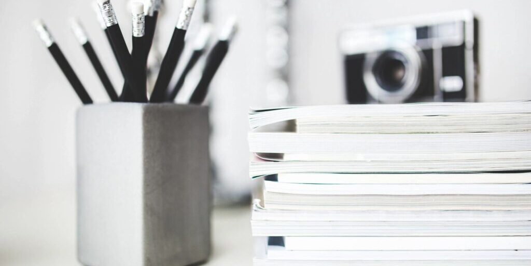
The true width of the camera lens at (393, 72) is 0.06 m.
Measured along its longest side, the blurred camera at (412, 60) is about 0.12 m.
